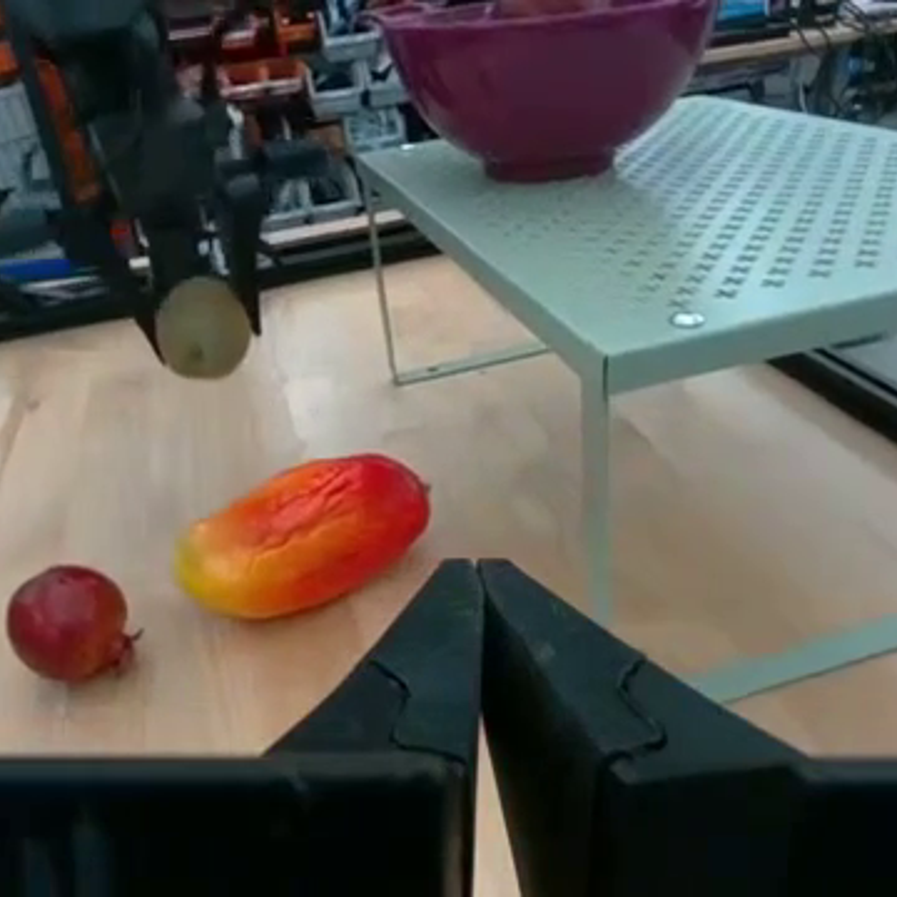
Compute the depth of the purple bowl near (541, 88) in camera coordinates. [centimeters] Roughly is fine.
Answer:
33
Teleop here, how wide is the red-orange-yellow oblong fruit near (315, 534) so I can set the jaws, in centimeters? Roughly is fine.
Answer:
6
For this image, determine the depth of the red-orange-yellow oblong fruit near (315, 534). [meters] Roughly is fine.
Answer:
0.35
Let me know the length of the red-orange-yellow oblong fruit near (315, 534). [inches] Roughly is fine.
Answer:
4
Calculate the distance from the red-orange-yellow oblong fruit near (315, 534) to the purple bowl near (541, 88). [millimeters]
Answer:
210
